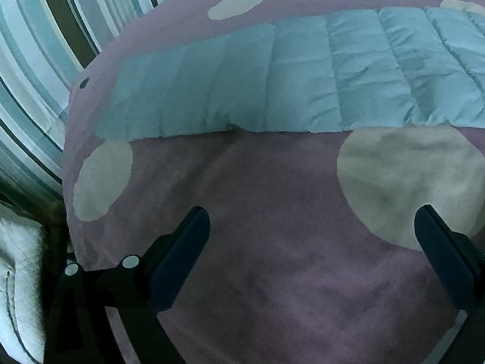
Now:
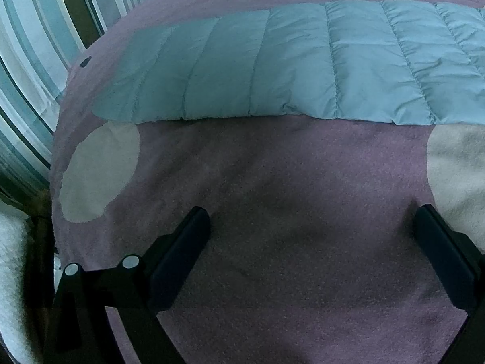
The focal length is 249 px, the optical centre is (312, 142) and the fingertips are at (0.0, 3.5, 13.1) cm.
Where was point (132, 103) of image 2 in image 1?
[124, 124]
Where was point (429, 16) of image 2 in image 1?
[368, 24]
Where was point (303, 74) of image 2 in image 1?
[244, 94]
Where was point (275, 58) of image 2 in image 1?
[226, 80]
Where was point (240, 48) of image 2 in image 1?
[202, 72]
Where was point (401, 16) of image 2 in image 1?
[341, 28]
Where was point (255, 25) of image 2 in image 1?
[215, 50]
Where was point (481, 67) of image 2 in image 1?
[408, 70]
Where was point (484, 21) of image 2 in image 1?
[428, 21]
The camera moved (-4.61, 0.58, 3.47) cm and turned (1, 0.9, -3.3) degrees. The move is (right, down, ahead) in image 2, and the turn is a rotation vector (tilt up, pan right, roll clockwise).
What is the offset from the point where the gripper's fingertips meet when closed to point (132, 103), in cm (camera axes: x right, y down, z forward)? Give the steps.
Same point in image 1: (124, 124)
Lens distortion: too large to triangulate
Depth: about 15.2 cm
Right of the camera: about -13.8 cm
Down from the camera: about -3.0 cm
Offset = (right, down, depth) - fingertips = (-13.8, -3.0, 15.2) - (0.0, 3.5, 13.1) = (-13.8, -6.5, 2.1) cm
Between the fingers? no
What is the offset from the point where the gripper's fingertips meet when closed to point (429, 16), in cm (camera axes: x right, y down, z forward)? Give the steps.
Same point in image 1: (368, 24)
Lens distortion: too large to triangulate
Depth: about 17.9 cm
Right of the camera: about 10.2 cm
Down from the camera: about -10.9 cm
Offset = (right, down, depth) - fingertips = (10.2, -10.9, 17.9) - (0.0, 3.5, 13.1) = (10.2, -14.4, 4.8) cm
Between the fingers? no
